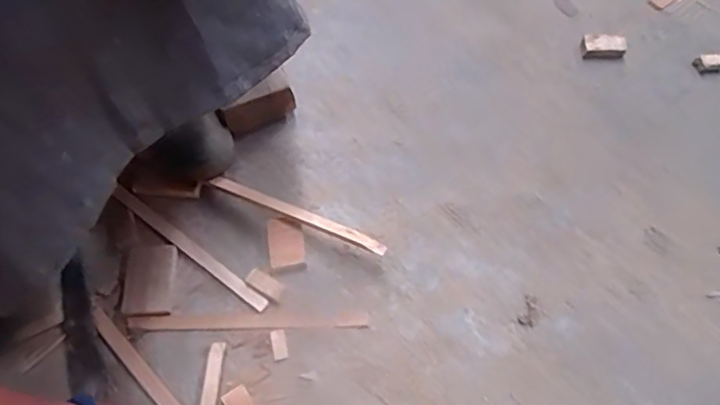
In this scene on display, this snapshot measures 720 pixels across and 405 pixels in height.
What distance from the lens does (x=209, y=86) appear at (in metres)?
0.503

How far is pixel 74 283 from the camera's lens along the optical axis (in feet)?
2.341

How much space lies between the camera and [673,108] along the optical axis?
831 millimetres

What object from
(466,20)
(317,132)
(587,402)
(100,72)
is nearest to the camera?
(100,72)

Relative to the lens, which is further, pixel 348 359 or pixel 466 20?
pixel 466 20

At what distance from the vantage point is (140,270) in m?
0.700

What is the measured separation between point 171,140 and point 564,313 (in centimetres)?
53.8

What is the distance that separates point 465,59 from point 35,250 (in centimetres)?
63.4

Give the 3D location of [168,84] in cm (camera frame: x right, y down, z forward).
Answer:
(-16.1, -9.9, 48.5)

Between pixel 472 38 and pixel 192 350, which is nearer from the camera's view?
pixel 192 350

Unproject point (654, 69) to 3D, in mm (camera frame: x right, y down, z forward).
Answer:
(453, -205, 852)

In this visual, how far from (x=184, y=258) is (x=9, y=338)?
0.685ft

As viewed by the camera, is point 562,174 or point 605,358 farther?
point 562,174

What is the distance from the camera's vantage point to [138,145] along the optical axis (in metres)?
0.504

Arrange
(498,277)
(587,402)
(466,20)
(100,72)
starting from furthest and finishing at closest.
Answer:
(466,20), (498,277), (587,402), (100,72)

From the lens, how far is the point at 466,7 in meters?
0.926

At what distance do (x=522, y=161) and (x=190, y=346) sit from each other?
0.492 meters

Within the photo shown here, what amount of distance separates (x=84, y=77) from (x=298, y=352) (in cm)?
38.5

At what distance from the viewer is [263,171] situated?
78.1 centimetres

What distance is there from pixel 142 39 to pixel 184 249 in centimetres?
34.9

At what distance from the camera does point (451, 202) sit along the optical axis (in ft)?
2.469

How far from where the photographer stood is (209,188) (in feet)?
2.516

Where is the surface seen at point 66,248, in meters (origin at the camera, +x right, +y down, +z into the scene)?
(-0.224, 0.035, 0.449)
